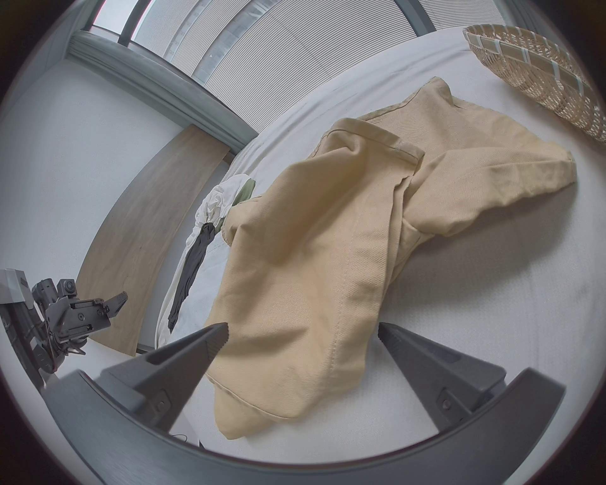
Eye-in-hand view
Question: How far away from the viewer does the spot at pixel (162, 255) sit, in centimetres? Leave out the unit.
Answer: 68.2

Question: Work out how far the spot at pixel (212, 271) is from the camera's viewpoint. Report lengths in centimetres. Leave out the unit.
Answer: 31.8

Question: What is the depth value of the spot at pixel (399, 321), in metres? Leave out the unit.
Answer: 0.092

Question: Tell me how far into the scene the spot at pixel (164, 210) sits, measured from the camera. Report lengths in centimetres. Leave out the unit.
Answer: 74.1

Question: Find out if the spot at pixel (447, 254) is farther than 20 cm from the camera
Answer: No

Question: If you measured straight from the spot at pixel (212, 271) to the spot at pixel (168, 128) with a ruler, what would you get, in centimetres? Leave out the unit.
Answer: 138.0

